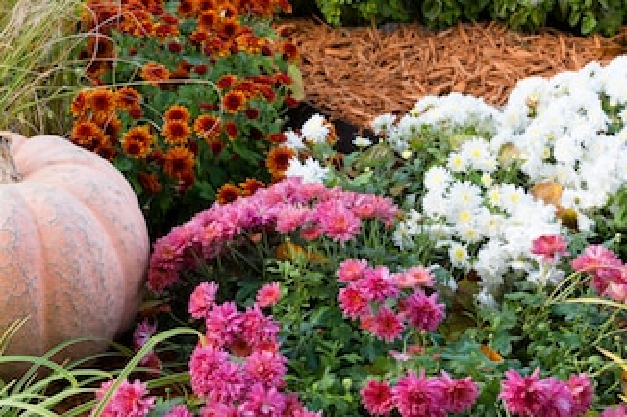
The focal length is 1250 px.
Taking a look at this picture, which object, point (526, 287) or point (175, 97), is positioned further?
point (175, 97)

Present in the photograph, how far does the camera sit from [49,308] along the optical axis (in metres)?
3.02

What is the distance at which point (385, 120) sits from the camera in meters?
3.72

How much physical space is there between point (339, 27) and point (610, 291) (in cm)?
251

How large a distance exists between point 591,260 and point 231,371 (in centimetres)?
89

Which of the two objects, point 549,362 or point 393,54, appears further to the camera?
point 393,54

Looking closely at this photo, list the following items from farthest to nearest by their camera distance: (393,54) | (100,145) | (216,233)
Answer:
(393,54), (100,145), (216,233)

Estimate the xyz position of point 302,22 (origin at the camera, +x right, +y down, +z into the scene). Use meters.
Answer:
(-0.04, -0.77, 5.20)

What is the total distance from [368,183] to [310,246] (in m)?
0.52

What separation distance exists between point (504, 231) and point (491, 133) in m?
0.65

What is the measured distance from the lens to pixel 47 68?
4059mm

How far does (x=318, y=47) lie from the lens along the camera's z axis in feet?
16.4

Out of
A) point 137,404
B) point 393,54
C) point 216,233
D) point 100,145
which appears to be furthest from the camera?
point 393,54

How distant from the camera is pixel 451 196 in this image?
3.21 metres

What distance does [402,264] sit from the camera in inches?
123

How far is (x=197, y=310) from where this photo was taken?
2789 millimetres

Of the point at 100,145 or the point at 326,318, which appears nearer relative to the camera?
the point at 326,318

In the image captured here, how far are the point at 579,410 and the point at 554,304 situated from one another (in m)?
0.40

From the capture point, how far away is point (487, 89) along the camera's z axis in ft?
15.7

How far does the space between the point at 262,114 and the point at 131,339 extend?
881 millimetres

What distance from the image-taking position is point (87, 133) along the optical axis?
11.5ft

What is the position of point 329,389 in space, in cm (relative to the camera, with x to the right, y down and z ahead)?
(3, 39, 270)

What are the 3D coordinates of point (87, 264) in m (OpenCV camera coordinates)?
(-0.55, 0.14, 3.02)
